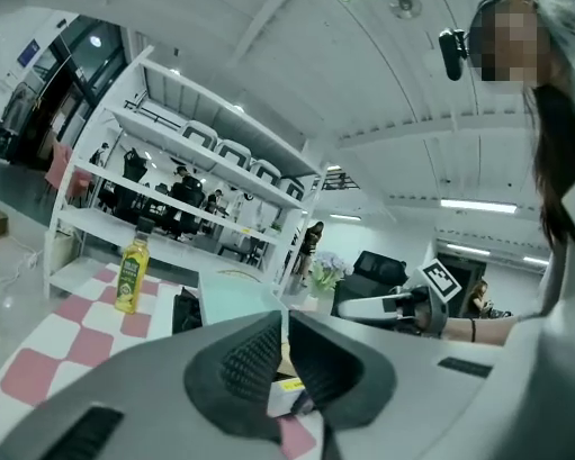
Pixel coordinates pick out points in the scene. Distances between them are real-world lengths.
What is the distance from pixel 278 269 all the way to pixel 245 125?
4.836 feet

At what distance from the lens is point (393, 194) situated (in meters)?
3.285

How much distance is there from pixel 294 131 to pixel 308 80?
29.01 inches

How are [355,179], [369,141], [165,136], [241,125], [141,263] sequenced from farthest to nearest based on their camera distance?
[355,179], [369,141], [241,125], [165,136], [141,263]

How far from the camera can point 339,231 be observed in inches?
195.40

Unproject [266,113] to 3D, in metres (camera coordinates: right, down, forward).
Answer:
(-0.295, -1.631, 2.087)

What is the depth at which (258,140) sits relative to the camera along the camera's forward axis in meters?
1.469

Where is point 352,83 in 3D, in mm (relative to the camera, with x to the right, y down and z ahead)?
(708, -1587, 1444)

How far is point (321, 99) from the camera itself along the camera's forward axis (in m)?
1.823

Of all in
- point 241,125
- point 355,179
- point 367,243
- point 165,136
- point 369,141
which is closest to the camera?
point 165,136

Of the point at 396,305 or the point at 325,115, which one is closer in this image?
the point at 396,305

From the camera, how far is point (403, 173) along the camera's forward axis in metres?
2.521

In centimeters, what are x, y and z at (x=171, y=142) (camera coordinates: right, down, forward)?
(-88.9, -67.8, 107.5)

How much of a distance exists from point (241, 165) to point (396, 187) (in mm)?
3050

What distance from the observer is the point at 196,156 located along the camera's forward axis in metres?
1.248

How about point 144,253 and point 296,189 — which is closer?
point 144,253

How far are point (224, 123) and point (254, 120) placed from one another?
0.325 meters

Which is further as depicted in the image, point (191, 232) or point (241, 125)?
point (191, 232)

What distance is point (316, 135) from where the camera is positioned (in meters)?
2.261

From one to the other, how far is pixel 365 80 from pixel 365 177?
1825 millimetres

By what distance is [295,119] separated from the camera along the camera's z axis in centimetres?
211.6

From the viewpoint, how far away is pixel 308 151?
7.343ft

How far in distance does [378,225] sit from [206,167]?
4.298 meters
